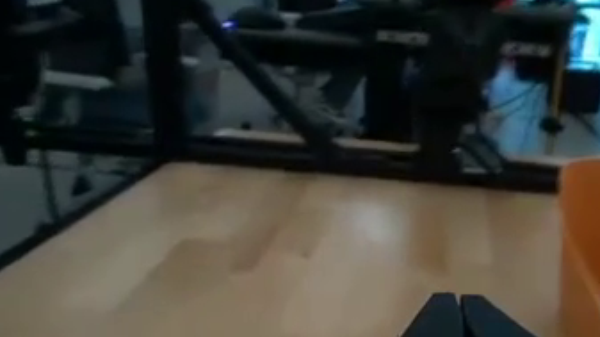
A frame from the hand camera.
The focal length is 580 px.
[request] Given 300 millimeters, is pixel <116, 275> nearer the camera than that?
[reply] Nope
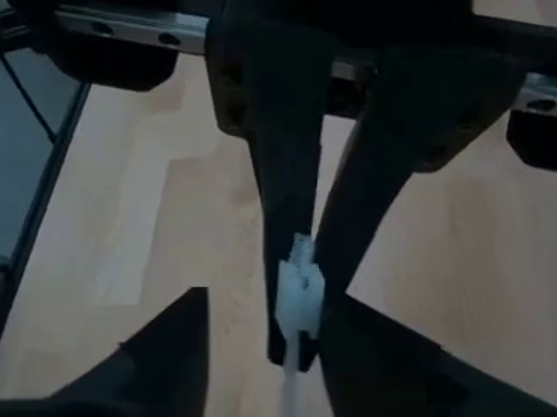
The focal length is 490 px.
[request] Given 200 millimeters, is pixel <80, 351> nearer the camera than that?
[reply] Nope
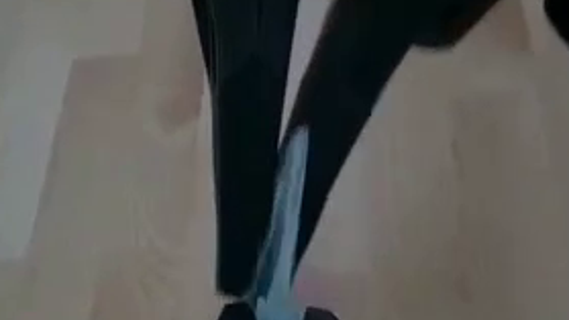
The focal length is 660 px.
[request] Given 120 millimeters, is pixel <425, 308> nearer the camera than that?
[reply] Nope
